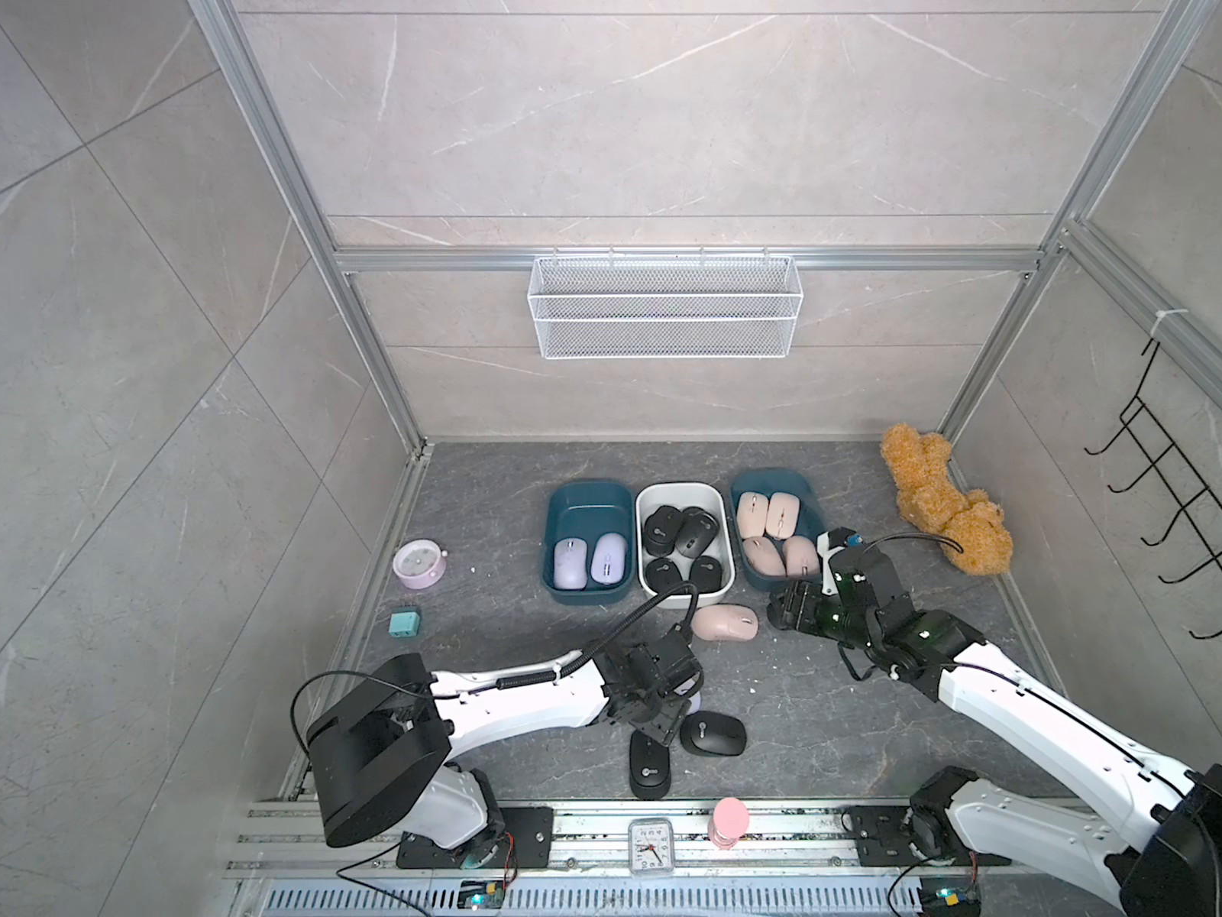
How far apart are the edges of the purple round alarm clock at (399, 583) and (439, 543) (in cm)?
9.5
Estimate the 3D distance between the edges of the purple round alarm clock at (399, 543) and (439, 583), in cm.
11.2
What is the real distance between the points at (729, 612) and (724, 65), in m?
0.794
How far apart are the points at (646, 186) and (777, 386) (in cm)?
48.0
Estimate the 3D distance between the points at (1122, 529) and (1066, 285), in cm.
41.4
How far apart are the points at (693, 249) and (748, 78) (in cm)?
24.3
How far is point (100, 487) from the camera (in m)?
0.563
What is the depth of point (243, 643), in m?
0.758
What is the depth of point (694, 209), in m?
0.884
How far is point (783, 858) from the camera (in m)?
0.743
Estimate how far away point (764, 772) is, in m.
0.809
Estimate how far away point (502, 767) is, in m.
0.814
